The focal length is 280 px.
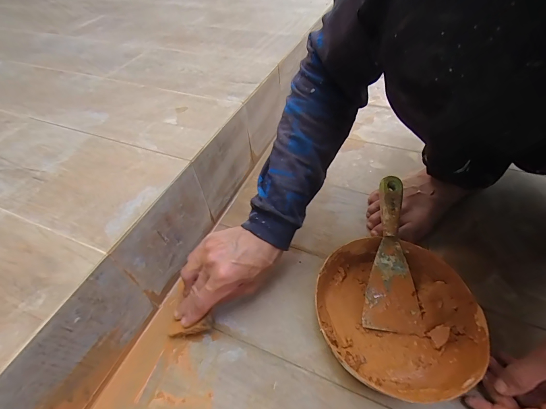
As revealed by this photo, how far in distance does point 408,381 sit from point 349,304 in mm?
101

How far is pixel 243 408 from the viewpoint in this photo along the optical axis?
1.010ft

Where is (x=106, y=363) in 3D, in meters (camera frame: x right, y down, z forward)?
(-0.188, 0.179, 0.320)

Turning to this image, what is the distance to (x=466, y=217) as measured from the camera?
0.45 meters

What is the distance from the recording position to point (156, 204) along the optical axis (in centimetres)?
33.2

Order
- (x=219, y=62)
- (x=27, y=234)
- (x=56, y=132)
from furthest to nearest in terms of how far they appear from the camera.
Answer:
(x=219, y=62) → (x=56, y=132) → (x=27, y=234)

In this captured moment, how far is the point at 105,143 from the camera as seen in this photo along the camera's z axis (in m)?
0.41

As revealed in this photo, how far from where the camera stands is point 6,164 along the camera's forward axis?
15.23 inches

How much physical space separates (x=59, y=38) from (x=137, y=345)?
2.582 ft

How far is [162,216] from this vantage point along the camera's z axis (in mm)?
348

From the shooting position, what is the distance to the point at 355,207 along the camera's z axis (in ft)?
1.59

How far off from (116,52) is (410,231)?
710mm

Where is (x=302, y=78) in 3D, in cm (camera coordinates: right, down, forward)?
(3.6, -15.5, 34.9)

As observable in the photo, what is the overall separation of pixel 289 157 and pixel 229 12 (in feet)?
2.20

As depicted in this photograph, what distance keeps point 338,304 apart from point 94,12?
1.02 metres

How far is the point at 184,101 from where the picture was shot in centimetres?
47.7

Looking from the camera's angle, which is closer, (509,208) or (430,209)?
(430,209)

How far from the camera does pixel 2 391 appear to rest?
0.734 ft

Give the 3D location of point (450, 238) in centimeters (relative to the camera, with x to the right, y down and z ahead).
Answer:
(27.2, 5.2, 43.5)

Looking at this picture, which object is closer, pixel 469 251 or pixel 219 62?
pixel 469 251

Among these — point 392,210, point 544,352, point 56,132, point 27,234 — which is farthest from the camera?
point 56,132

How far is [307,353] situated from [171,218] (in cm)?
23.6

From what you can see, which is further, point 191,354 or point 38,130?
point 38,130
